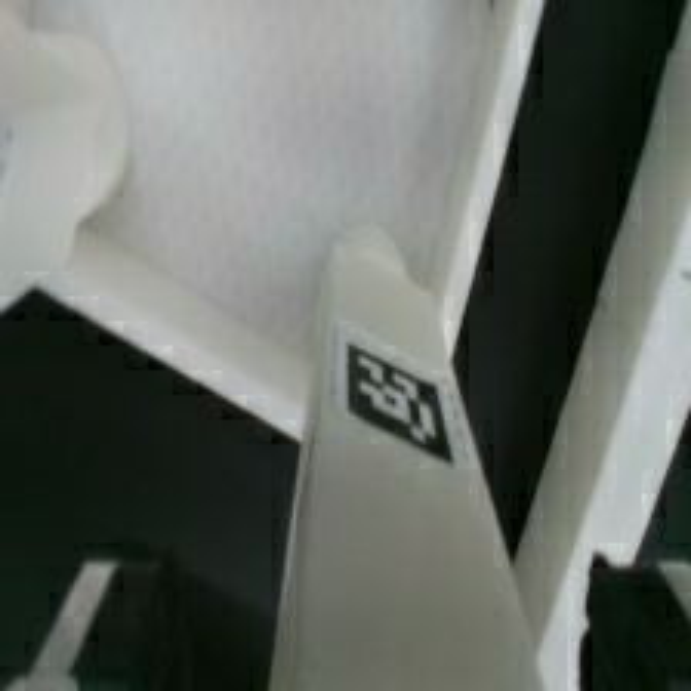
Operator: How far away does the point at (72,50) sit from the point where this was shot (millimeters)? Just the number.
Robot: 152
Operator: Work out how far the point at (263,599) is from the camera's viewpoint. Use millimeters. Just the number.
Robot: 204
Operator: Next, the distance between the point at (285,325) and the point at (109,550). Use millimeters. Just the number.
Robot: 91
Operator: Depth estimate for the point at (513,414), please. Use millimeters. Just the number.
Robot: 189
